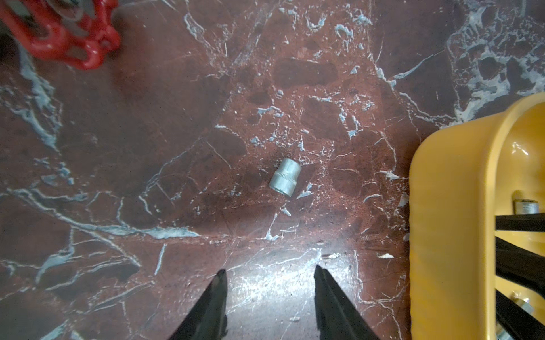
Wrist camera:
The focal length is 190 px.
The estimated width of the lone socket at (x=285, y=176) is 0.7 in.
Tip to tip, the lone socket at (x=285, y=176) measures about 0.9 in.
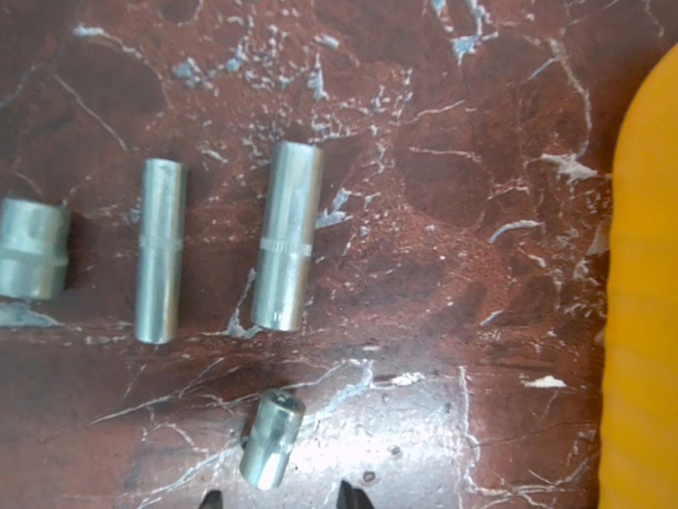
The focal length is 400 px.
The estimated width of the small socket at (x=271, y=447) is 0.5 in.
